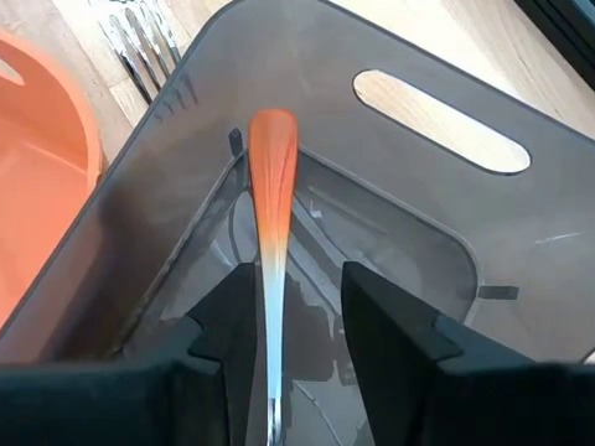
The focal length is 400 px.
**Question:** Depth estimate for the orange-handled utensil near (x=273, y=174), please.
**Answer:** 5.8 in.

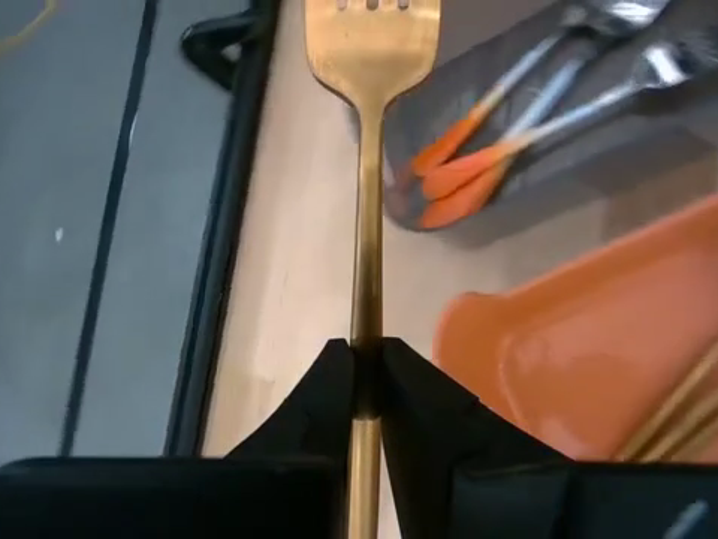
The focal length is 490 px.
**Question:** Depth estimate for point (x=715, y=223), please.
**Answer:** 9.6 in.

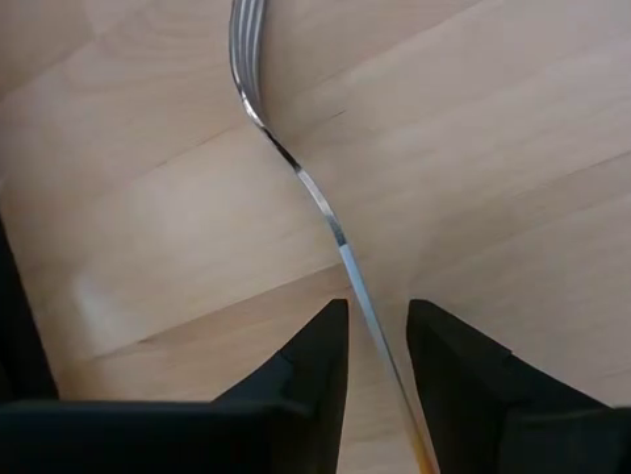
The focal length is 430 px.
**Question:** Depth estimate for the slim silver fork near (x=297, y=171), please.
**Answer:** 4.6 in.

